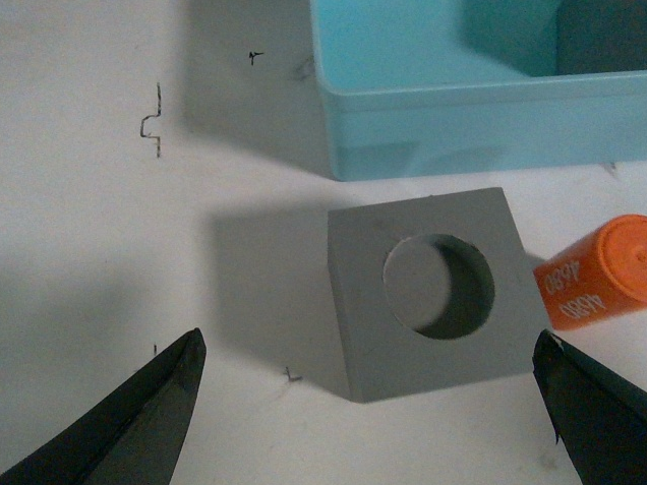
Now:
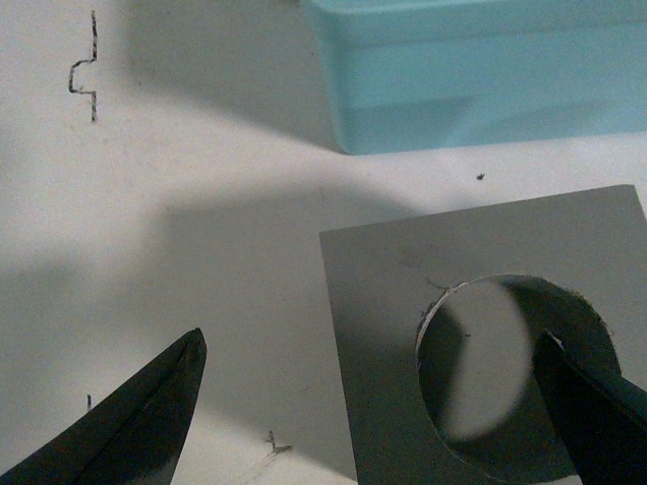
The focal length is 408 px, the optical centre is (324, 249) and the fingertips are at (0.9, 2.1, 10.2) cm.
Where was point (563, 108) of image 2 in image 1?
[475, 150]
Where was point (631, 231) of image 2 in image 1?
[500, 211]
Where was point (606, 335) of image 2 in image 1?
[487, 265]
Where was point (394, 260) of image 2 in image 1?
[370, 226]
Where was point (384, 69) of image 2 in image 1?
[364, 124]
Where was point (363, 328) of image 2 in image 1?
[352, 264]
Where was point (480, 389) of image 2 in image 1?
[422, 302]
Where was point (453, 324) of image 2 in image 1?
[405, 266]
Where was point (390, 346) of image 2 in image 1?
[368, 271]
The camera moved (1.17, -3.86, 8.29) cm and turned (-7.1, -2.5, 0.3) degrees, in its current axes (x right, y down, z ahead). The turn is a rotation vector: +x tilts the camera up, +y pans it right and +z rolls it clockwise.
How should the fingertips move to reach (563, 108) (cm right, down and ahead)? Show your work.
In image 1: (475, 150)
Lens distortion: small
Without the rotation = (475, 150) rotated by (7.1, 2.5, -0.3) degrees = (501, 91)
Parallax in x = 501 − 563 = -62 px
Pixels from centre = 501 − 324 = 177 px
Depth = (focal length × move right − pixels from centre × move ahead) / parallax = (408 × 1.17 − 177 × 8.29) / (-62) = (477.36 − 1467.33) / (-62) = -989.97 / (-62) = 16.0 cm
Right of the camera = (x − centre x) × depth / focal length = (563 − 324) × 16.0 / 408 = 9.4 cm
Down from the camera = (y − centre y) × depth / focal length = (108 − 249) × 16.0 / 408 = -5.5 cm
From the fingertips = (right, down, depth) − fingertips = (9.4, -5.5, 16.0) − (0.9, 2.1, 10.2) = (8.5, -7.6, 5.8) cm
Would closing now pinch that exact spot? no
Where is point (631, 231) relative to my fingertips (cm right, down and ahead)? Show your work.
In image 1: (500, 211)
Lens distortion: small
Without the rotation = (500, 211) rotated by (7.1, 2.5, -0.3) degrees = (525, 157)
Parallax in x = 525 − 631 = -106 px
Pixels from centre = 525 − 324 = 201 px
Depth = (focal length × move right − pixels from centre × move ahead) / parallax = (408 × 1.17 − 201 × 8.29) / (-106) = (477.36 − 1666.29) / (-106) = -1188.93 / (-106) = 11.2 cm
Right of the camera ≈ 8.6 cm
Down from the camera ≈ -0.5 cm
From the fingertips = (right, down, depth) − fingertips = (8.6, -0.5, 11.2) − (0.9, 2.1, 10.2) = (7.7, -2.6, 1.0) cm
Would closing now pinch that exact spot? no
